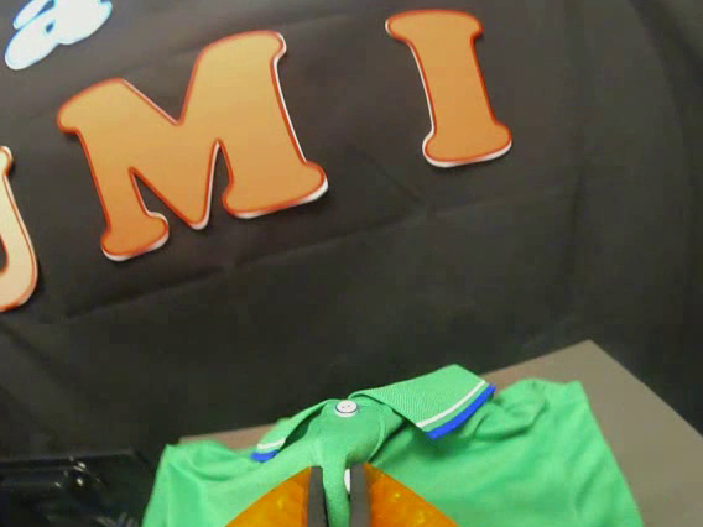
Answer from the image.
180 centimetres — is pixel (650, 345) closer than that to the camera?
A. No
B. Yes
B
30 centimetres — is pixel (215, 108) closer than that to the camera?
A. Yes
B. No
B
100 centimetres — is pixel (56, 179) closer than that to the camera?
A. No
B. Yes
B
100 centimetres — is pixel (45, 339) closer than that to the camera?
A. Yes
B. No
A
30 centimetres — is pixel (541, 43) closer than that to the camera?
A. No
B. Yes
A
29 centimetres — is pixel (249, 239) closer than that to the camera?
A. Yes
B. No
B
